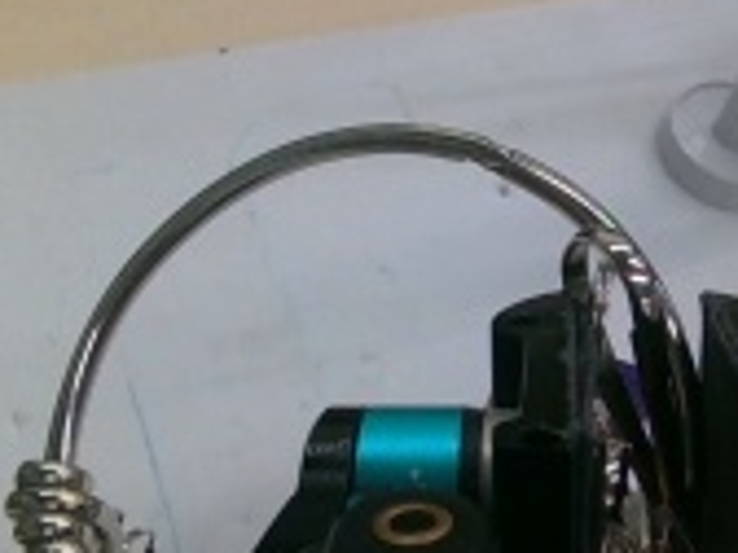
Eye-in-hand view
depth from camera for the spot at (437, 283)
33.4 cm
The spot at (19, 19) or the spot at (669, 449): which one is farther away from the camera?
The spot at (19, 19)
I'd like the distance from the camera to the spot at (217, 173).
35.5 cm
From this vantage point, how far off is the spot at (371, 331)?
32.2 cm
I want to know how far the spot at (502, 195) is from the camera.
35.7 cm
